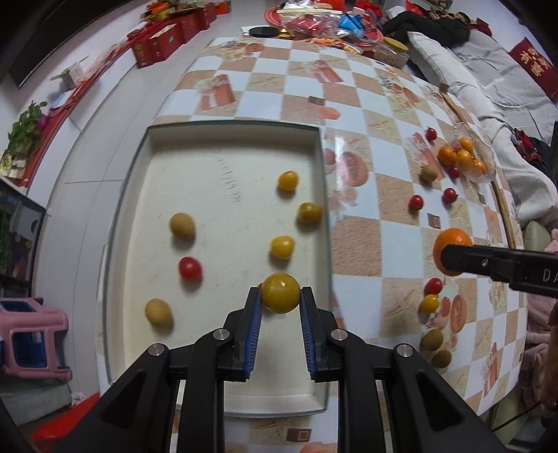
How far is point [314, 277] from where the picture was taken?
20.5 cm.

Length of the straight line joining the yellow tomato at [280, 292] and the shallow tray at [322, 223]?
11.0 cm.

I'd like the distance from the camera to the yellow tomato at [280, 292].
11.2 cm.

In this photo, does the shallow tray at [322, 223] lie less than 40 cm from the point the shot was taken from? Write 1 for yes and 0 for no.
1

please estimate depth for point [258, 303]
10.6 cm.

